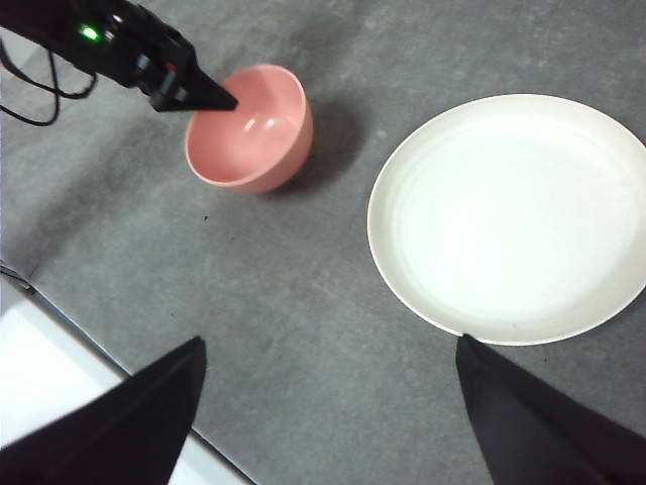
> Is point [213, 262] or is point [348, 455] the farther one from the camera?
Of point [213, 262] and point [348, 455], the more remote from the camera is point [213, 262].
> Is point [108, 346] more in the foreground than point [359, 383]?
no
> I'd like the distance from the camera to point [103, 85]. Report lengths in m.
Point [103, 85] has a depth from the camera of 0.598 metres.
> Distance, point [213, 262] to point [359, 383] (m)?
Between point [213, 262] and point [359, 383], the distance is 0.179 metres.
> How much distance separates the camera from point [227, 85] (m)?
The distance from the camera to point [227, 85] is 0.429 metres.
